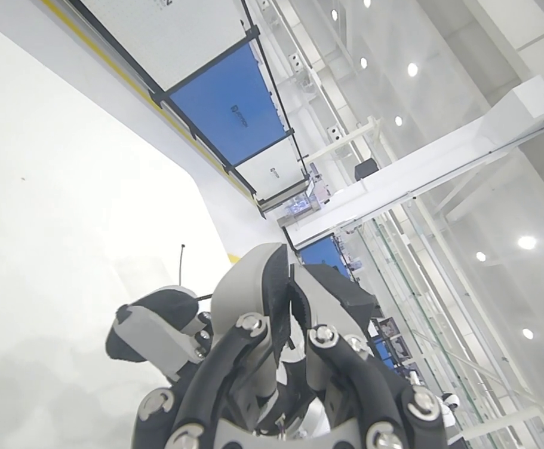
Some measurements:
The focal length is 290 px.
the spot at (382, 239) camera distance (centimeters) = 524
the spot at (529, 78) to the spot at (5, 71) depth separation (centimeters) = 218
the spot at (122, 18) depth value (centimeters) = 186
